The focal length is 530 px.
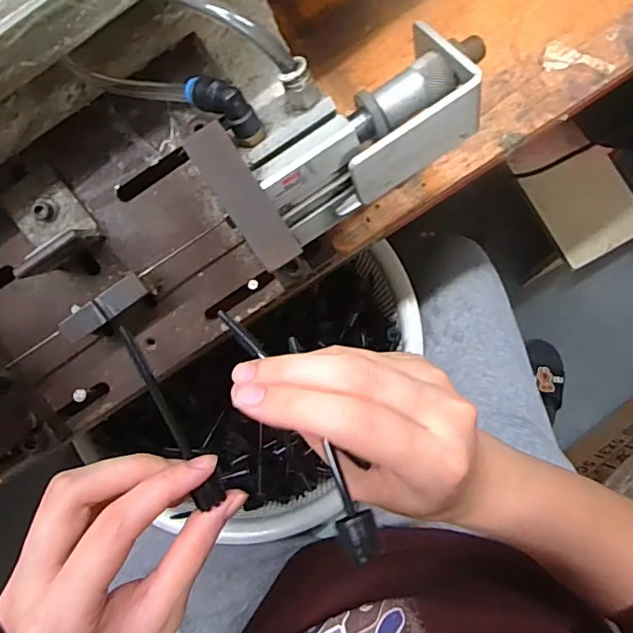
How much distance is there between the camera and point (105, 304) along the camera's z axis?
0.282 meters

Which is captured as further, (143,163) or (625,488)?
(625,488)

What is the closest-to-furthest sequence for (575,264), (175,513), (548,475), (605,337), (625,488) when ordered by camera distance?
(548,475) → (175,513) → (625,488) → (575,264) → (605,337)

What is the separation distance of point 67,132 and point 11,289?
0.095 meters

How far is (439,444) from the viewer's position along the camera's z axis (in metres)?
0.194

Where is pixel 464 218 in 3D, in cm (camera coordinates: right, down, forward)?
(28.4, -18.9, 101.3)

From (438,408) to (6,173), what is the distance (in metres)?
0.262

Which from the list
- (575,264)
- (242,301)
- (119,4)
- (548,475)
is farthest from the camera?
(575,264)

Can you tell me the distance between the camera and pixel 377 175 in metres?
0.267

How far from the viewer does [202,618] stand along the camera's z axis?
451 mm

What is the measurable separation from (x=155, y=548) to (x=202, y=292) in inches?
11.85

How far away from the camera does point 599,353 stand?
103.1cm

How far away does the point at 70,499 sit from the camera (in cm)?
20.4

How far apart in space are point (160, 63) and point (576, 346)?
97.6 cm

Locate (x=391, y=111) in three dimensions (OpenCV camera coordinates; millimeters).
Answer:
(38, -105, 270)

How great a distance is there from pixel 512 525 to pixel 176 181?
10.16 inches

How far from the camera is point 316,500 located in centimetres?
50.5

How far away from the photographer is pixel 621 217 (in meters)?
0.867

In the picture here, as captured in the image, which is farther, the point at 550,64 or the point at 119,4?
the point at 550,64

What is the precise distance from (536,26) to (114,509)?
36.7 cm

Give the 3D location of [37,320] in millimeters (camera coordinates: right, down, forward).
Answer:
(-165, 2, 311)

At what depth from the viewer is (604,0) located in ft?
1.106

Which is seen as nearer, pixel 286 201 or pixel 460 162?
pixel 286 201
